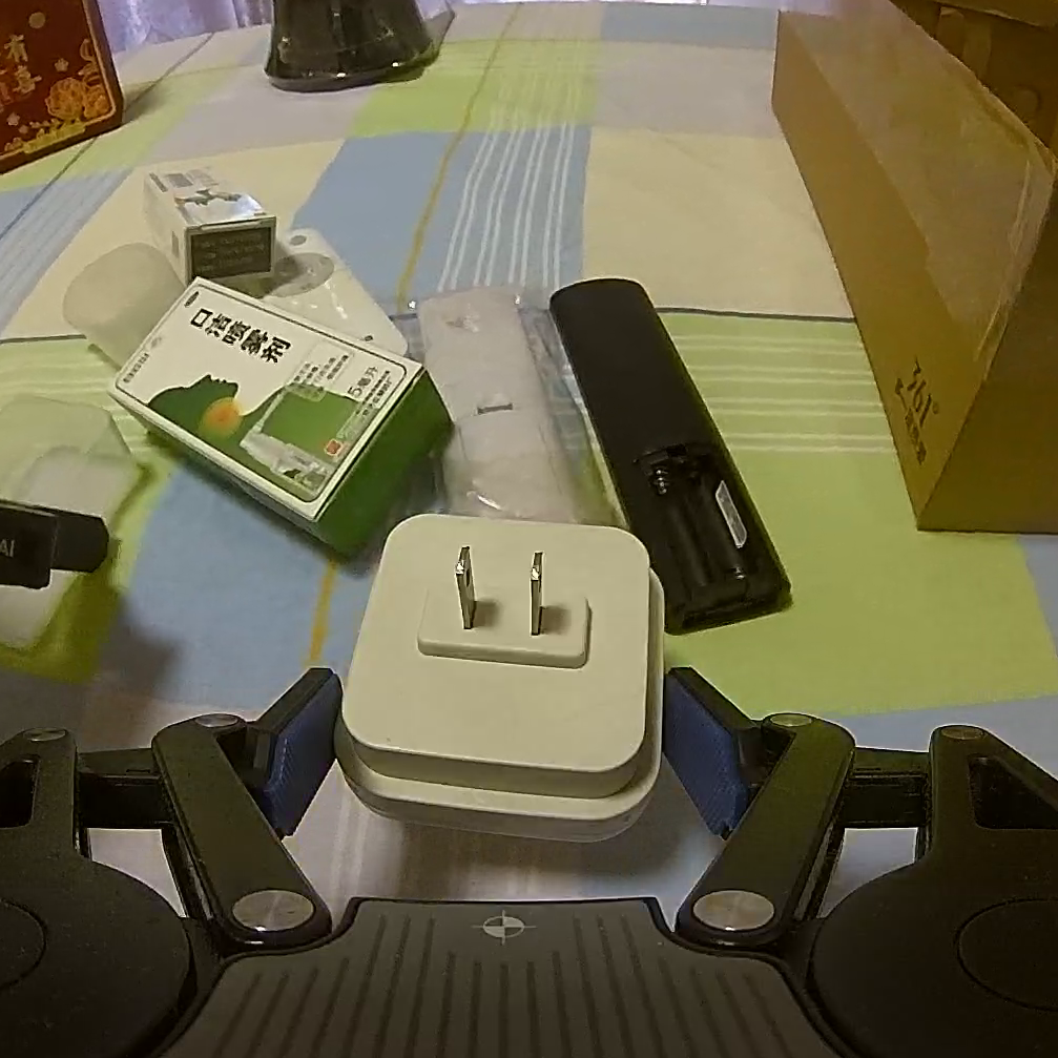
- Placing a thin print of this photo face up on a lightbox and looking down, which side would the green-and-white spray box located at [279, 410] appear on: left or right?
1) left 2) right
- 1
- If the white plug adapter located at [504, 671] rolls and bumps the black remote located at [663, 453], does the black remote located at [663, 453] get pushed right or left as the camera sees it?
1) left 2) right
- 2
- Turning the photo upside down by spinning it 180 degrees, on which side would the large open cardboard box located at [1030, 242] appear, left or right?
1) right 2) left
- 2
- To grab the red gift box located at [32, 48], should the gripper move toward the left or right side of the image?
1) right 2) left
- 2
